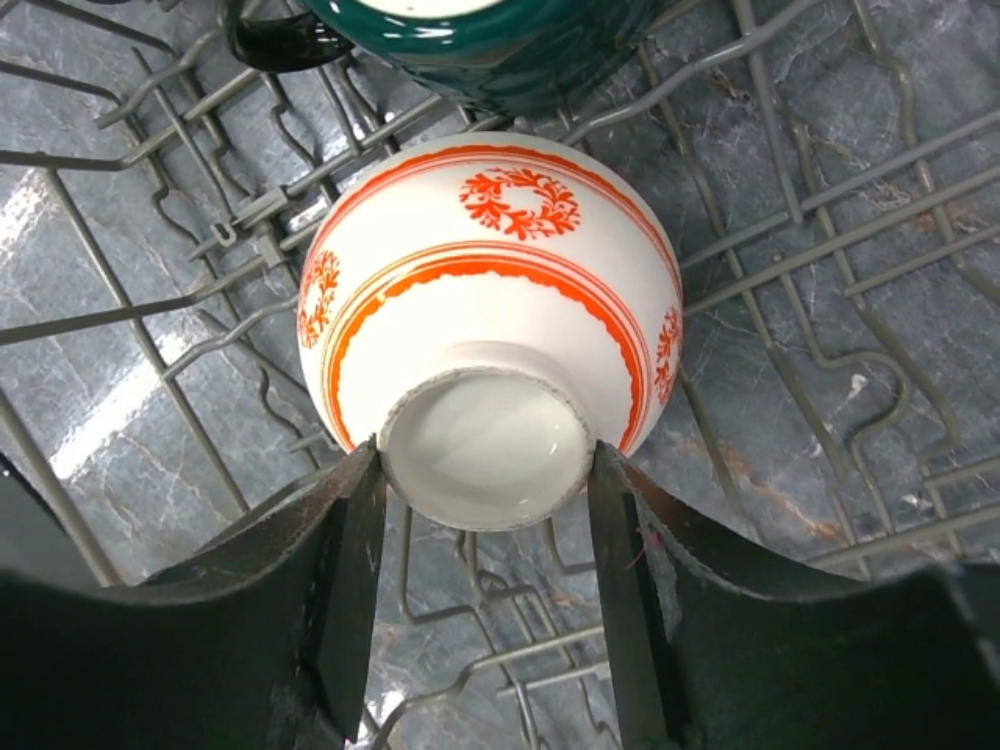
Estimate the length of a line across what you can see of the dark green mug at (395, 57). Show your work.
Real size ≈ 10.7 cm
Edges: (236, 57), (627, 57)
Size in the image = 627 − 236 = 391 px
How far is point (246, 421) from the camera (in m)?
0.258
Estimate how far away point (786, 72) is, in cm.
18.1
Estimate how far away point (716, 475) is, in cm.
21.9
